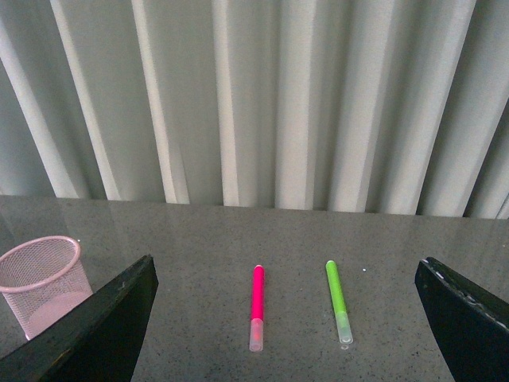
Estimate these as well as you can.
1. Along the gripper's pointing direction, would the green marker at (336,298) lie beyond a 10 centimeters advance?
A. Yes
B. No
A. Yes
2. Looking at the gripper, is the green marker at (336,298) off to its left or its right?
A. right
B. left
A. right
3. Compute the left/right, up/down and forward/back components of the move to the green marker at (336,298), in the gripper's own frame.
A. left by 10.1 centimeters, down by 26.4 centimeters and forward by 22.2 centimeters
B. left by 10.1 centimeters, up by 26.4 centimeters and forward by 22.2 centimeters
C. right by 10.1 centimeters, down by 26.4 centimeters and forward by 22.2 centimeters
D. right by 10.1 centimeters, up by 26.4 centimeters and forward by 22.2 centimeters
C. right by 10.1 centimeters, down by 26.4 centimeters and forward by 22.2 centimeters
